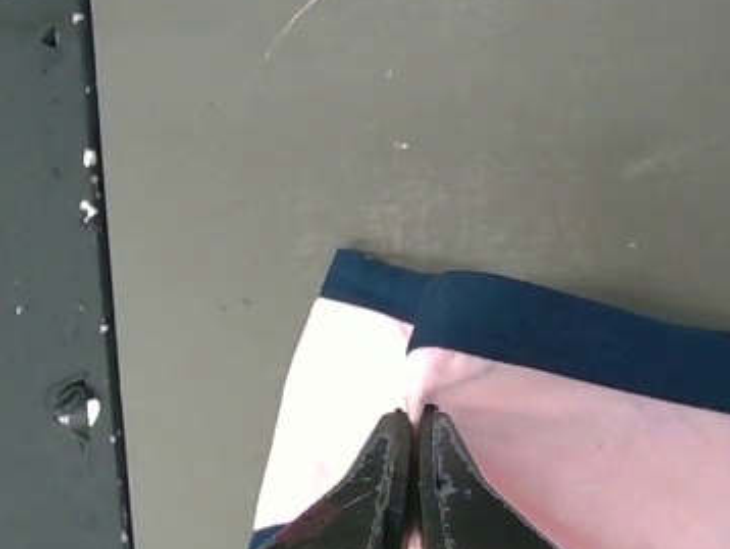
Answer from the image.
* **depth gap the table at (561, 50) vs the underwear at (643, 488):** 4.3 centimeters.
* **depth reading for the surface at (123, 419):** 27.4 centimeters.
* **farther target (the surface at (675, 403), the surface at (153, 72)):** The surface at (153, 72).
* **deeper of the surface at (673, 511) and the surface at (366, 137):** The surface at (366, 137).
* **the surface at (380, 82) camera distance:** 23.8 centimeters.
